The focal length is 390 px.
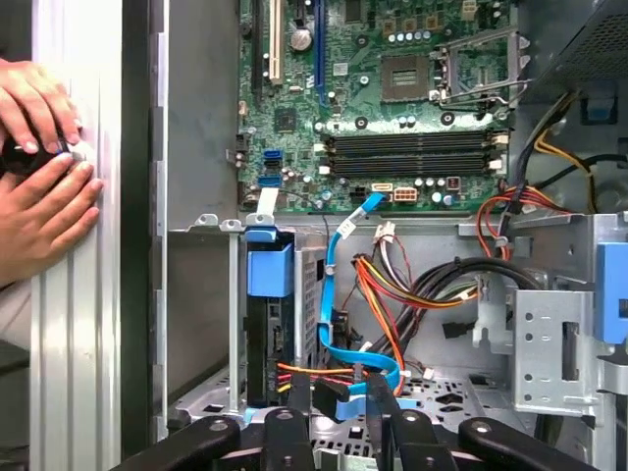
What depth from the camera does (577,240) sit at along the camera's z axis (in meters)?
0.198

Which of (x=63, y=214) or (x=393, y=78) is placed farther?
(x=63, y=214)

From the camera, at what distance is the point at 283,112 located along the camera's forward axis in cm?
36.4

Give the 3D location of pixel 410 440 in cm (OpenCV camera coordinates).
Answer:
(2.5, 5.1, 9.9)

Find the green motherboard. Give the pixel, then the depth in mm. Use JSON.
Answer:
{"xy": [392, 98], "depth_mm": 340}

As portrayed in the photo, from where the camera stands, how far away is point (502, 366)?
1.107 feet

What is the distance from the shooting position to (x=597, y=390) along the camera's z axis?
18.2 centimetres

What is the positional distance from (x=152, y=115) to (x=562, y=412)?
0.268 m

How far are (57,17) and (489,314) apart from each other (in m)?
0.552

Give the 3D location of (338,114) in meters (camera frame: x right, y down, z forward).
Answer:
(0.022, -0.115, 0.353)

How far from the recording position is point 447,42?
0.325m

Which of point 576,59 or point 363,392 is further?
point 576,59

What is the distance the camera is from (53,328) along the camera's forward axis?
1.470 feet

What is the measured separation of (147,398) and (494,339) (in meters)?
0.239

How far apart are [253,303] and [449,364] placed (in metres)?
0.212

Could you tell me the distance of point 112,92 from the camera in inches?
16.89

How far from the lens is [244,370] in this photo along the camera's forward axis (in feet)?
0.771

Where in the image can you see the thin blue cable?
(342,230)

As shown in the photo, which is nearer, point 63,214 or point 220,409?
point 220,409
